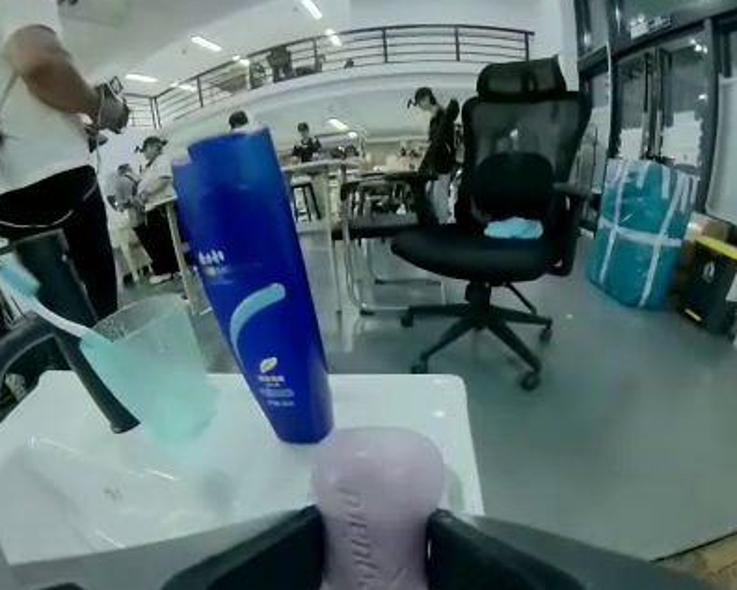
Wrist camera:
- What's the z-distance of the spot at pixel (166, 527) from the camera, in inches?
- The camera is 4.0 inches from the spot at pixel (166, 527).
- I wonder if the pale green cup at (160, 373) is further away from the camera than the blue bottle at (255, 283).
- yes
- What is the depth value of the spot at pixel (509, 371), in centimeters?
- Looks like 91.1 centimeters.
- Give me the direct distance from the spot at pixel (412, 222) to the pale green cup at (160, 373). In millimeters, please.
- Roughly 1189 millimeters.
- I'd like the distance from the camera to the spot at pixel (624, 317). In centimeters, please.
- Close to 122.2 centimeters.
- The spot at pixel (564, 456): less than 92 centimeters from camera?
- yes
